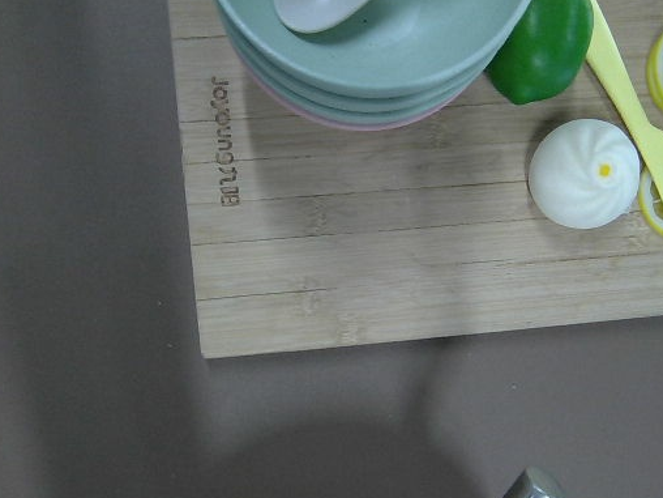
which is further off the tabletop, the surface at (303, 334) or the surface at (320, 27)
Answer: surface at (320, 27)
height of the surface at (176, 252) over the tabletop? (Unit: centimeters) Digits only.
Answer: 0.0
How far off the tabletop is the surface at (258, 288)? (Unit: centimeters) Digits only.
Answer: 1.6
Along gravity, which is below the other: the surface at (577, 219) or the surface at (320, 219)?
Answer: surface at (320, 219)
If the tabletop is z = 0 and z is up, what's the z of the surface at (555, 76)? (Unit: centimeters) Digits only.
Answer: 5.6
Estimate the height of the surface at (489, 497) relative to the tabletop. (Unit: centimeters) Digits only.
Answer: 0.0
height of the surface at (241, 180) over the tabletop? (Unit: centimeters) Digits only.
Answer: 1.7
